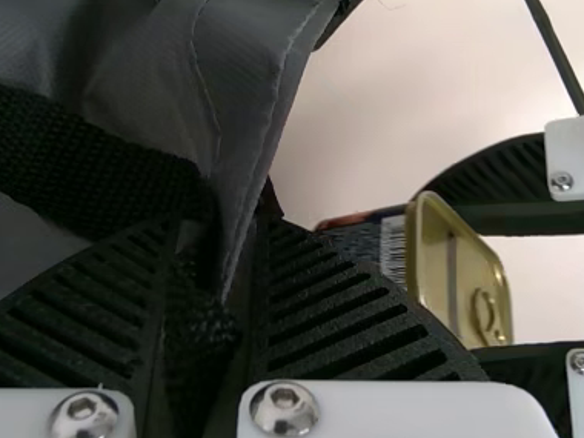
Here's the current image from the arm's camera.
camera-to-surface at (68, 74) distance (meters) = 0.219
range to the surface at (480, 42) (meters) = 0.464
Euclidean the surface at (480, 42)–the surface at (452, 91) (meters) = 0.058
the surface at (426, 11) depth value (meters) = 0.446
